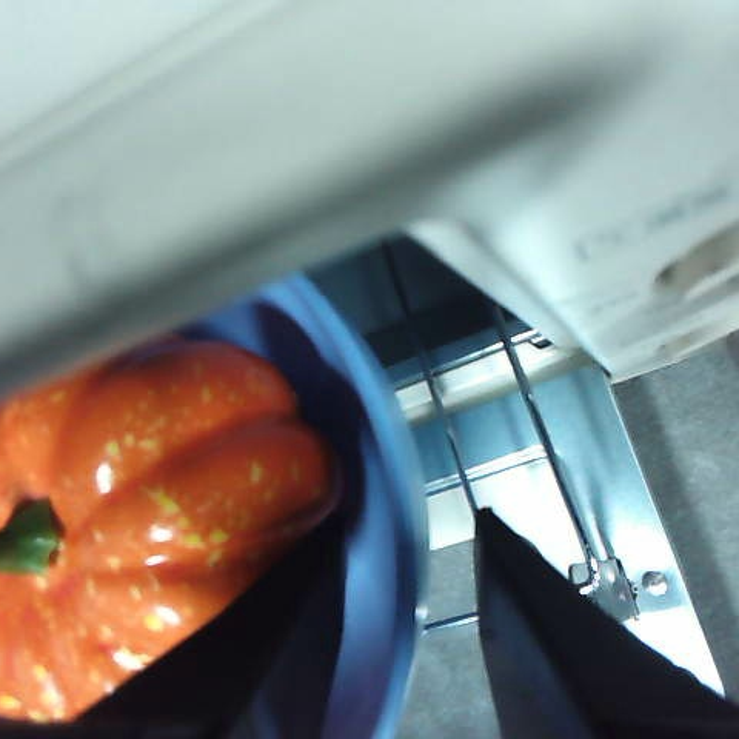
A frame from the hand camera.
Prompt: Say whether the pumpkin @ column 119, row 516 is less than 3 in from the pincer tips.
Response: Yes.

